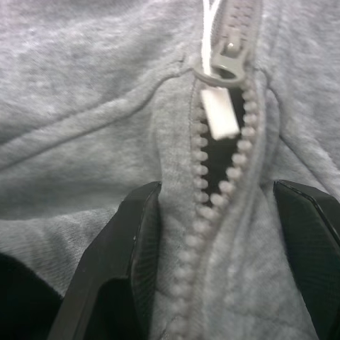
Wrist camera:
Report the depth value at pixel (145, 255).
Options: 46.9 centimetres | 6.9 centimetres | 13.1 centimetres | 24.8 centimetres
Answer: 6.9 centimetres
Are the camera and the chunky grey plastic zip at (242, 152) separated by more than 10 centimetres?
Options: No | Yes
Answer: No
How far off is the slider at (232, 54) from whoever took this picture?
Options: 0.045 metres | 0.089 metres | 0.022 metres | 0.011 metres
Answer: 0.089 metres
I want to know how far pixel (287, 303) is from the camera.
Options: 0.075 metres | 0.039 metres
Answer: 0.075 metres
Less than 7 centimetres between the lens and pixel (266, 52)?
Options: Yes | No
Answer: No
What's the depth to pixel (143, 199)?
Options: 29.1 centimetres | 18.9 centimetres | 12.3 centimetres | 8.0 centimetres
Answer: 8.0 centimetres
